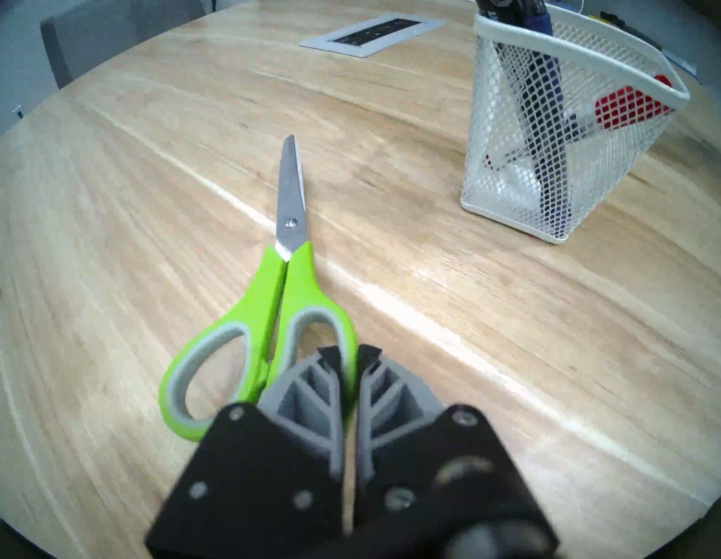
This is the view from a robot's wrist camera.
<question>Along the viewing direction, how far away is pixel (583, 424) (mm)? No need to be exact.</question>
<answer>Somewhere near 123 mm.</answer>
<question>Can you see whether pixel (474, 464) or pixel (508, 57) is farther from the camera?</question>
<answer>Pixel (508, 57), by depth.</answer>
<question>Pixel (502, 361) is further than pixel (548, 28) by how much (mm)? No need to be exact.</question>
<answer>Around 44 mm, I think.</answer>
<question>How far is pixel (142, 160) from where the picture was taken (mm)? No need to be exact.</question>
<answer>I'd estimate 246 mm.</answer>
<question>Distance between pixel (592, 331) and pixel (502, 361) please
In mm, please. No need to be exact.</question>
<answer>Best guess: 55 mm.</answer>
